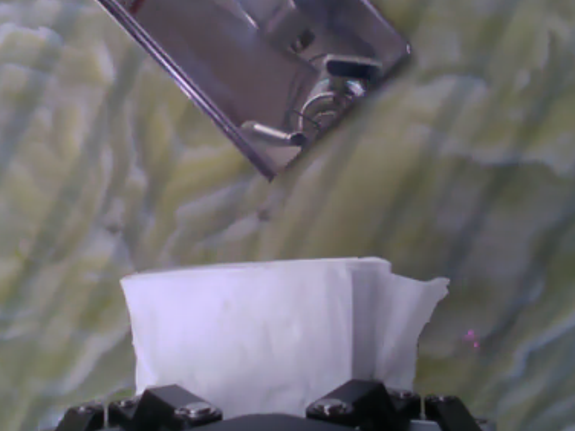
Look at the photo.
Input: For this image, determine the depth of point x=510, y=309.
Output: Around 37.5 cm.
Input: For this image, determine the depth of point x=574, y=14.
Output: Around 35.5 cm.
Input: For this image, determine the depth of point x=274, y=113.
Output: Around 35.9 cm.
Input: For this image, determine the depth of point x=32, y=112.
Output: Around 36.3 cm.
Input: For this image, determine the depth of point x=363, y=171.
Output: Around 36.6 cm.
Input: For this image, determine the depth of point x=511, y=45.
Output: Around 35.7 cm.
